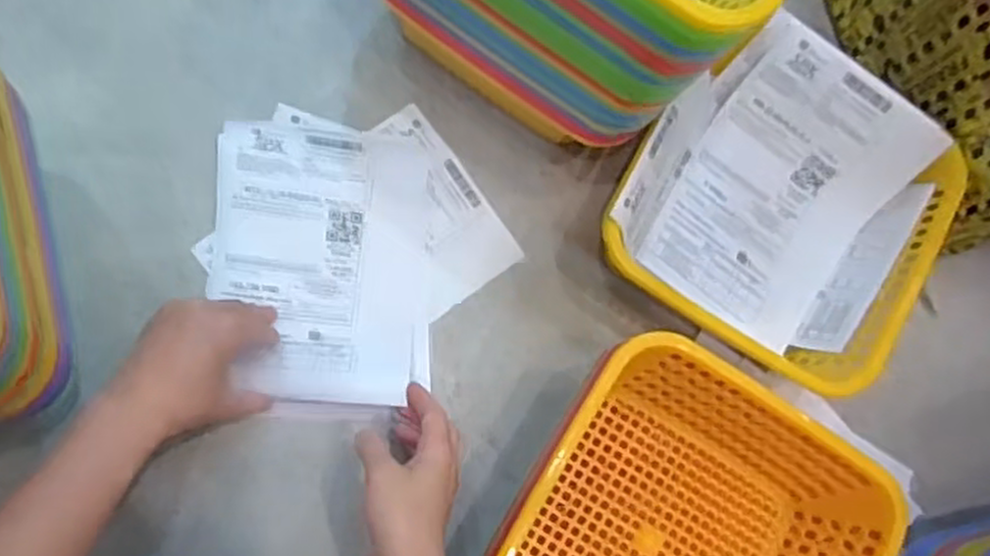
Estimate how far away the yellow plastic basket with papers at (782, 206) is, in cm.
58.8
